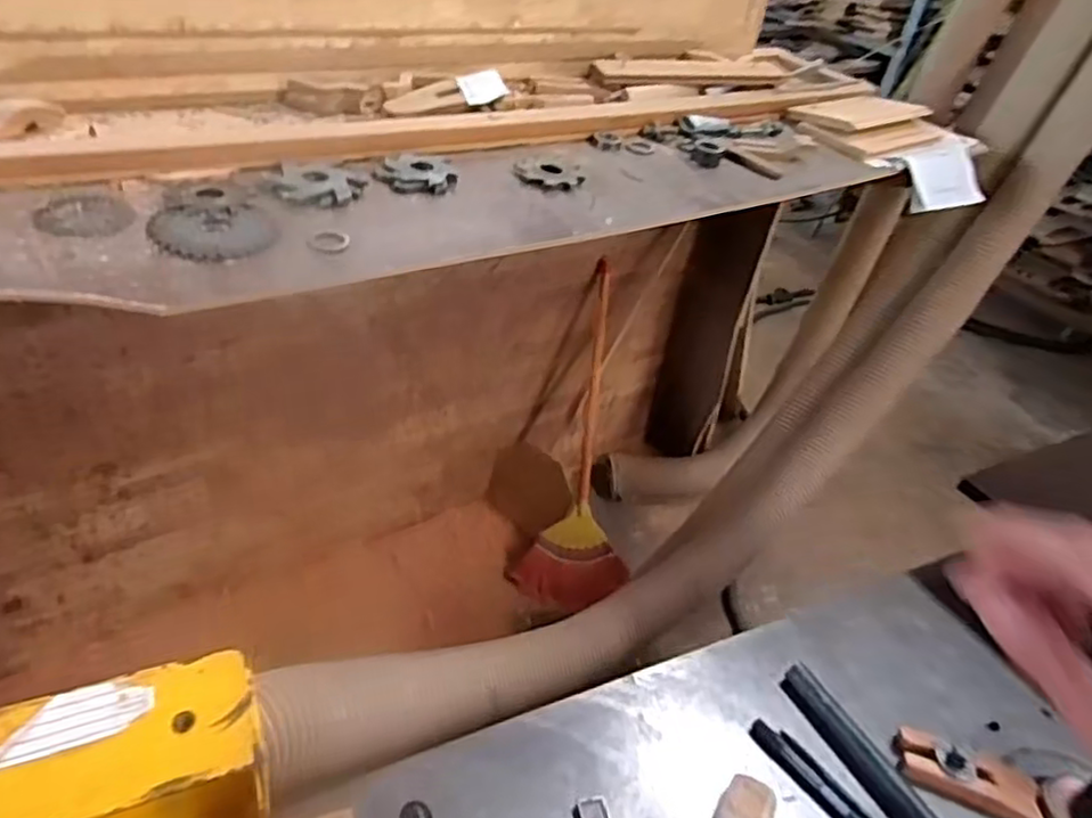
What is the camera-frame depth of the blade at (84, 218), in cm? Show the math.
Edge pixels: (32, 214), (135, 214)
Actual size parallel to the image plane ≈ 11.8 cm
Size in the image = 135 − 32 = 103 px
Focal length ≈ 740 px
Depth = focal length × actual size / size in the image = 740 × 11.8 / 103 = 84.8 cm
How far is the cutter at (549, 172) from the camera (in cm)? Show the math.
Edge pixels: (513, 172), (585, 176)
Actual size parallel to the image plane ≈ 10.8 cm
Size in the image = √((585 − 513)² + (176 − 172)²) = 72 px
Depth = focal length × actual size / size in the image = 740 × 10.8 / 72 = 111.0 cm
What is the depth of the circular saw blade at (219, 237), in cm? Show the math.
Edge pixels: (146, 234), (277, 232)
Actual size parallel to the image plane ≈ 15.1 cm
Size in the image = √((277 − 146)² + (234 − 232)²) = 131 px
Depth = focal length × actual size / size in the image = 740 × 15.1 / 131 = 85.3 cm
